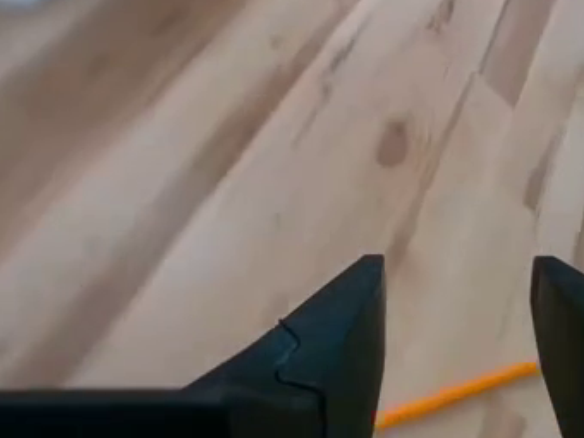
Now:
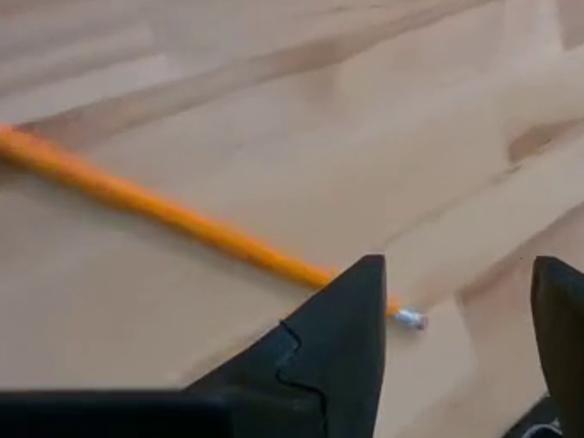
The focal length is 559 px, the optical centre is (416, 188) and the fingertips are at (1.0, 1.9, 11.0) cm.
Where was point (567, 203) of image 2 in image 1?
[582, 200]
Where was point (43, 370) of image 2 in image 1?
out of view
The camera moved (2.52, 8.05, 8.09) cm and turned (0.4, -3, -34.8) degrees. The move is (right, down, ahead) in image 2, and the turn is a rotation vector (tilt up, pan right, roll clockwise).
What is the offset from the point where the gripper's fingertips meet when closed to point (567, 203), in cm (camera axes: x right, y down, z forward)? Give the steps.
In image 1: (582, 200)
Lens distortion: small
Without the rotation = (582, 200) rotated by (-0.4, 3, 34.8) degrees = (574, 307)
Shift in y = 307 - 203 = 104 px
Pixels from centre = 307 - 188 = 119 px
Depth = (focal length * move down - pixels from centre * move ahead) / shift = (559 * 8.05 - 119 * 8.09) / 104 = (4499.95 - 962.71) / 104 = 3537.24 / 104 = 34.0 cm
Right of the camera = (x - centre x) * depth / focal length = (567 - 416) * 34.0 / 559 = 9.2 cm
Down from the camera = (y - centre y) * depth / focal length = (203 - 188) * 34.0 / 559 = 0.9 cm
From the fingertips = (right, down, depth) - fingertips = (9.2, 0.9, 34.0) - (1.0, 1.9, 11.0) = (8.2, -1.0, 23.0) cm
Would closing now pinch that exact spot? no
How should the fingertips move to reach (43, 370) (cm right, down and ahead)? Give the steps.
In image 1: out of view, so can't triangulate
Depth by eye ≈ 16.7 cm
Right of the camera ≈ -11.3 cm
Down from the camera ≈ 5.5 cm
From the fingertips = (right, down, depth) - fingertips = (-11.3, 5.5, 16.7) - (1.0, 1.9, 11.0) = (-12.3, 3.6, 5.7) cm
Would closing now pinch that exact spot? no
